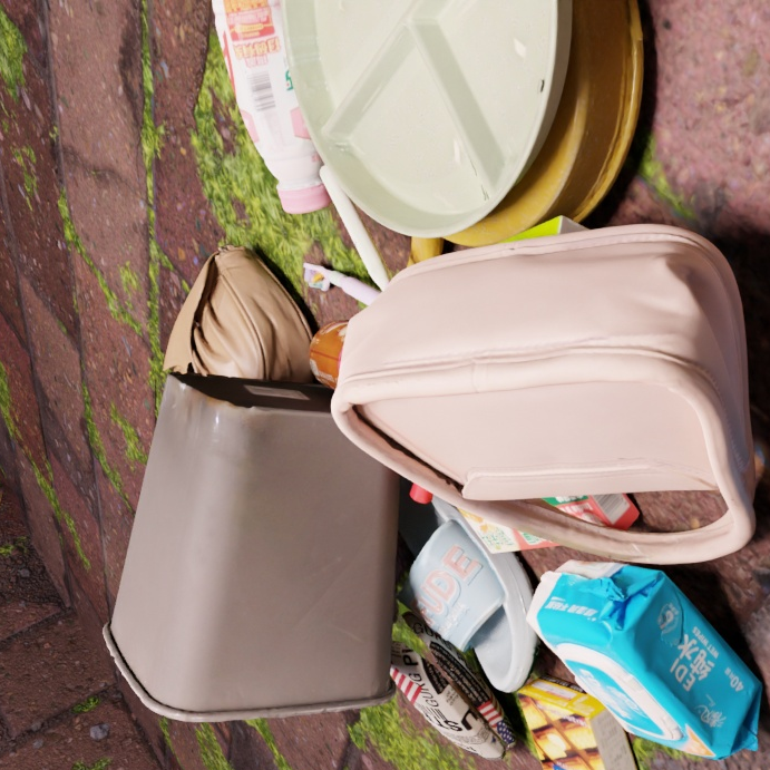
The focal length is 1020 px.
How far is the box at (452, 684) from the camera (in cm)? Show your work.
Edge pixels: (393, 644), (504, 754)
True size ~ 13.1 cm
Apparent size = sqrt((504 - 393)**2 + (754 - 644)**2) = 156 px
Distance from the camera = focal length * true size / apparent size = 1020 * 13.1 / 156 = 85.7 cm
